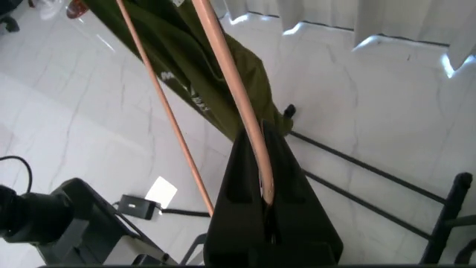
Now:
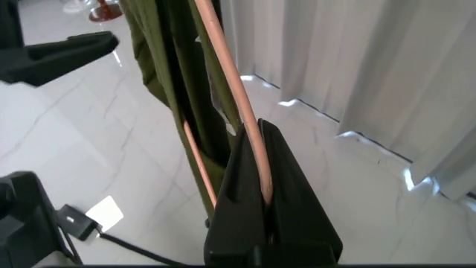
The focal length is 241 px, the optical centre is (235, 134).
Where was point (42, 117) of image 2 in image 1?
[71, 128]
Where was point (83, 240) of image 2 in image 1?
[149, 219]
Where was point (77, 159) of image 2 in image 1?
[116, 154]
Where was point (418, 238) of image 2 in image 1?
[468, 124]
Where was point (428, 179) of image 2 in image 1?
[470, 57]
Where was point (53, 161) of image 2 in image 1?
[96, 162]
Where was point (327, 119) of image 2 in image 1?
[340, 31]
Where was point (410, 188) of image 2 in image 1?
[450, 75]
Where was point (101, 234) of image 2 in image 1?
[162, 210]
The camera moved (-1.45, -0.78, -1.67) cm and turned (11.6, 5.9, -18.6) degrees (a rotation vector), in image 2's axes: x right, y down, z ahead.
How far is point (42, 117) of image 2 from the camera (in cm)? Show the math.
Same point in image 1: (71, 128)
Lens distortion: small
Without the rotation = (71, 128) rotated by (-11.6, -5.9, 18.6) degrees = (37, 117)
Disparity in x = 37 - 42 = -5 px, too small to triangulate
Depth by eye ≈ 165.7 cm
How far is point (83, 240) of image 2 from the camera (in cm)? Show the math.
Same point in image 1: (149, 219)
Lens distortion: small
Without the rotation = (149, 219) rotated by (-11.6, -5.9, 18.6) degrees = (76, 242)
Disparity in x = 76 - 83 = -7 px, too small to triangulate
Depth by eye ≈ 110.4 cm
